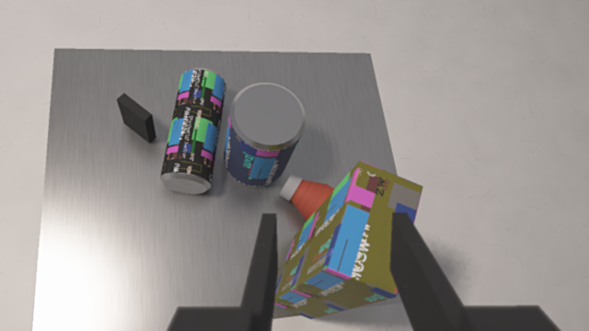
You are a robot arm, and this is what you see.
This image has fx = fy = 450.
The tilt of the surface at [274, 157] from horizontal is 90 deg.
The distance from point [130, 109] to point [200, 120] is 0.071 meters.
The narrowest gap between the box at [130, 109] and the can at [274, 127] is 0.078 meters.
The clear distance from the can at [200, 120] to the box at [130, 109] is 0.017 meters.
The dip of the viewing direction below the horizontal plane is 65 deg.
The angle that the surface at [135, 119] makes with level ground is 89 deg.
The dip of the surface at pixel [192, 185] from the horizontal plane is 89 deg.
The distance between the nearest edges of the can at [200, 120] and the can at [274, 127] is 0.008 meters.
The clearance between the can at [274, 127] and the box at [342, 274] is 0.065 meters.
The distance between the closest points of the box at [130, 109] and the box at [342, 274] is 0.193 meters.
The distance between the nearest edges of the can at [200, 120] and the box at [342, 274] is 0.105 meters.
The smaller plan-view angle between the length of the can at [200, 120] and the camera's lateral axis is 86 deg.
